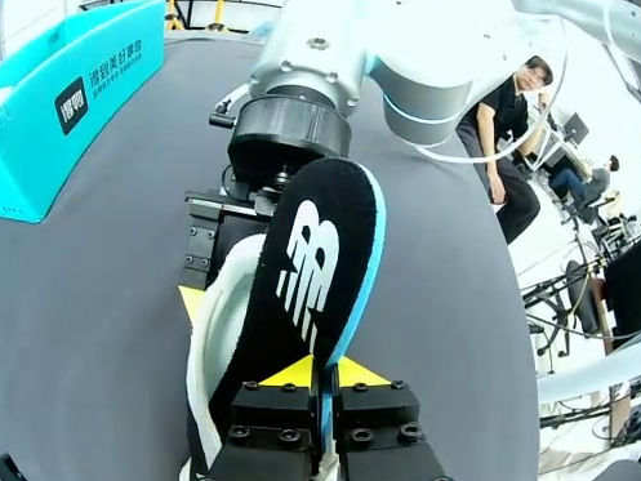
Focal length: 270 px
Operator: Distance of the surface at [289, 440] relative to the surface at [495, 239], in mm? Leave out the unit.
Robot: 464
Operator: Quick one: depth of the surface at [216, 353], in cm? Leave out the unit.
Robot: 14.5
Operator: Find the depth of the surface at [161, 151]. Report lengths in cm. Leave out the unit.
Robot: 28.8
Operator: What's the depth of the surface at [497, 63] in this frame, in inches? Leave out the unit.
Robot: 9.8
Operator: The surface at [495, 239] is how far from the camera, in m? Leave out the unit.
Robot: 0.400
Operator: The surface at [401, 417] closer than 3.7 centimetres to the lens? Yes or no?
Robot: no
